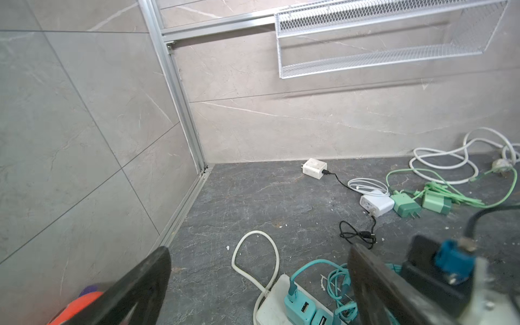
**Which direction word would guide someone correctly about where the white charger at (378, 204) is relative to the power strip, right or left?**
Right

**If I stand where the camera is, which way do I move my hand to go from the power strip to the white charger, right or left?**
Right

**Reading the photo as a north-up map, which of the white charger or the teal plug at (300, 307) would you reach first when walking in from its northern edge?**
The white charger

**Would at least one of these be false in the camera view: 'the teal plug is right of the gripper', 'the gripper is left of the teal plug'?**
No

